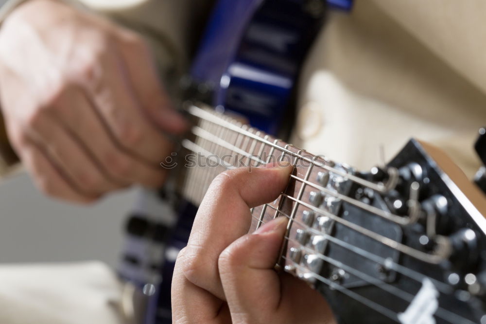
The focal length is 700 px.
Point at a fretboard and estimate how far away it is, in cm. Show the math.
Location: (291, 204)
Endpoints: (188, 109), (334, 224)
Apparent size = sqrt((334 - 188)^2 + (224 - 109)^2) = 186 px
Physical size ≈ 8.4 cm
Depth = focal length * physical size / apparent size = 700 * 8.4 / 186 = 31.6 cm
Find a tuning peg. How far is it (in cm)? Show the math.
Location: (464, 248)
Endpoints: (463, 228), (466, 270)
Apparent size = sqrt((466 - 463)^2 + (270 - 228)^2) = 42 px
Physical size ≈ 1.6 cm
Depth = focal length * physical size / apparent size = 700 * 1.6 / 42 = 26.7 cm
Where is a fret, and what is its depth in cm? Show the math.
Location: (265, 205)
Endpoints: (257, 228), (274, 140)
Apparent size = sqrt((274 - 257)^2 + (228 - 140)^2) = 90 px
Physical size ≈ 4.1 cm
Depth = focal length * physical size / apparent size = 700 * 4.1 / 90 = 31.9 cm
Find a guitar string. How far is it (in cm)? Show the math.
Location: (361, 252)
Endpoints: (188, 149), (449, 293)
Apparent size = sqrt((449 - 188)^2 + (293 - 149)^2) = 298 px
Physical size ≈ 12.0 cm
Depth = focal length * physical size / apparent size = 700 * 12.0 / 298 = 28.2 cm
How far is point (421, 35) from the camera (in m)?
0.420
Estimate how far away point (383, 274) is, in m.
0.286
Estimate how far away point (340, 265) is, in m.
0.301
